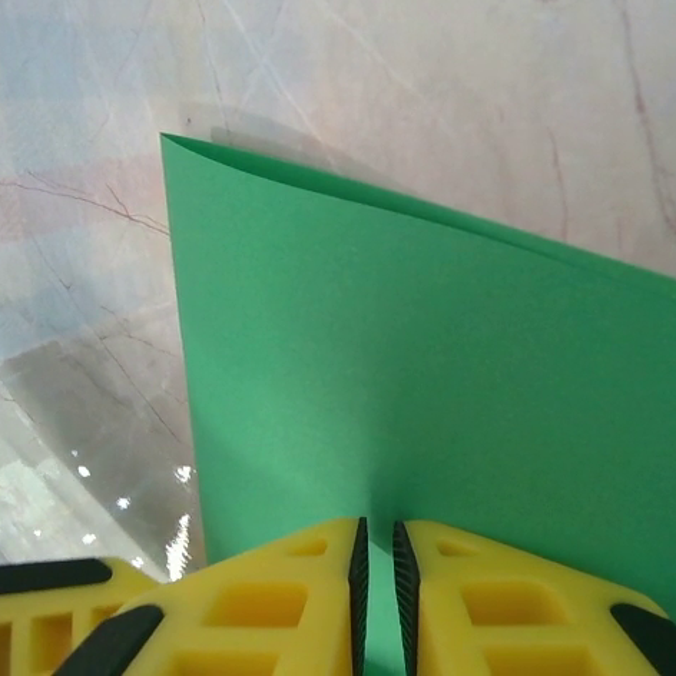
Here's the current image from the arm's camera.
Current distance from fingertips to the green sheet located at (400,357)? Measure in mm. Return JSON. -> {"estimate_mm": 37}
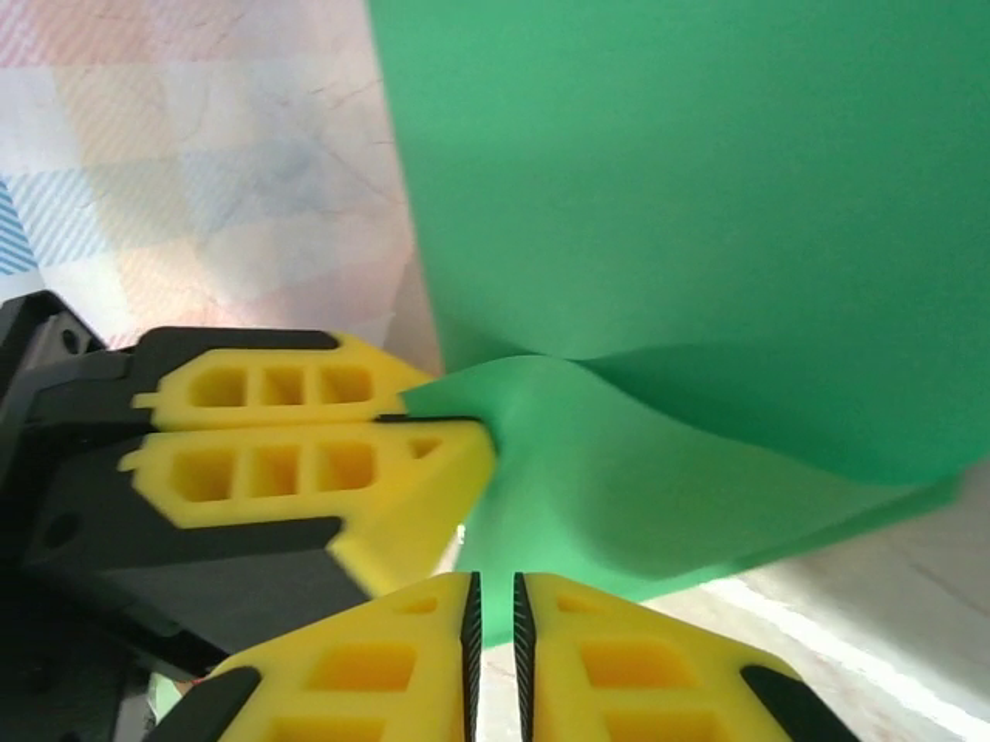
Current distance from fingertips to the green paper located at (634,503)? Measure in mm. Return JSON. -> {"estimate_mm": 28}
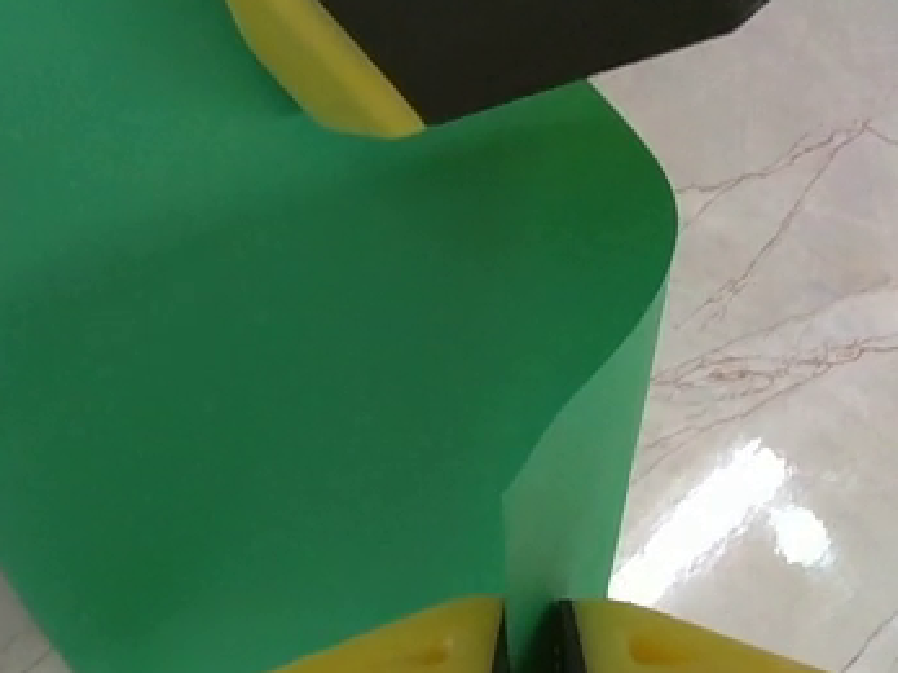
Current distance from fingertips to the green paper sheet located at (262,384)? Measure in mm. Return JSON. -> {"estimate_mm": 56}
